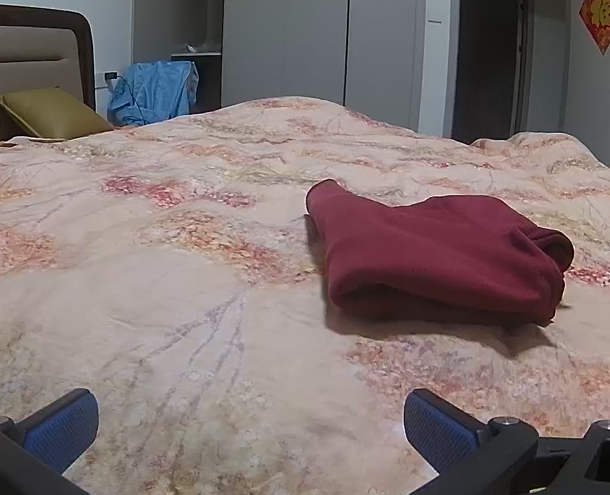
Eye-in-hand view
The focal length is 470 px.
the surface at 328,312 distance from lens: 350 millimetres
the surface at 341,393 depth value: 253 millimetres
camera depth of the surface at 589,101: 2347 millimetres
